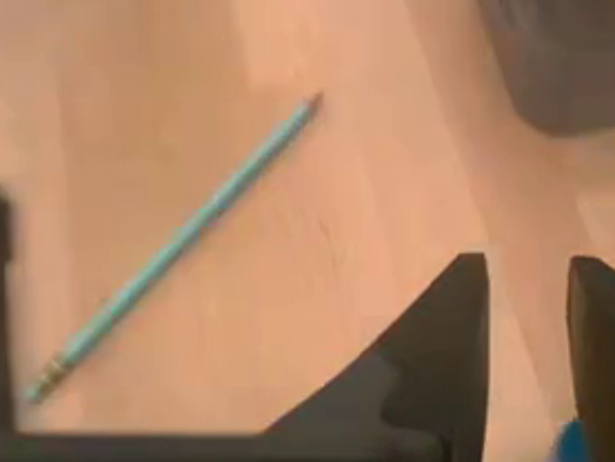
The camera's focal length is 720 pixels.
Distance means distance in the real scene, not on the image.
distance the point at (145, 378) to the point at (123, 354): 15 millimetres.
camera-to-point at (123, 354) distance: 341 millimetres.
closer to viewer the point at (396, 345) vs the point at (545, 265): The point at (396, 345).
